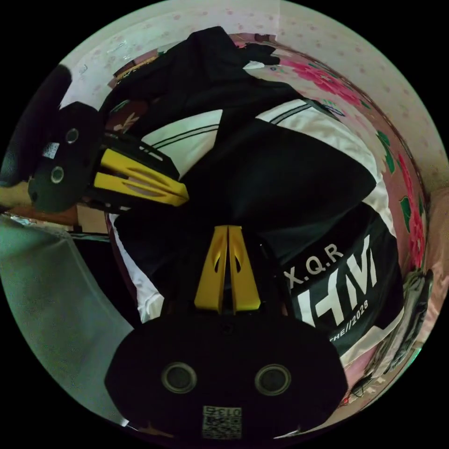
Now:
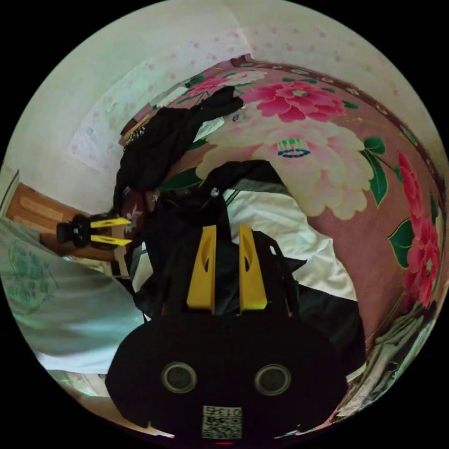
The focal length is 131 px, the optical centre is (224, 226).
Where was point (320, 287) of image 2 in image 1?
[382, 215]
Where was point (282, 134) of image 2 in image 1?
[321, 95]
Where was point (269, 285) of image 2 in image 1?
on the gripper
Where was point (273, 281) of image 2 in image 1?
on the gripper
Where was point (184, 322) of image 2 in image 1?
on the gripper
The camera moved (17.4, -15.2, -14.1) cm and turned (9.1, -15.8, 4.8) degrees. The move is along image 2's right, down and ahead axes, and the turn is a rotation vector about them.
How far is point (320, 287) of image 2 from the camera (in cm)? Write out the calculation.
Same point in image 1: (382, 215)
Lens distortion: too large to triangulate
Depth ≈ 19.7 cm
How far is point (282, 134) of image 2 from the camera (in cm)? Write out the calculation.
Same point in image 1: (321, 95)
Lens distortion: too large to triangulate
Depth ≈ 34.9 cm
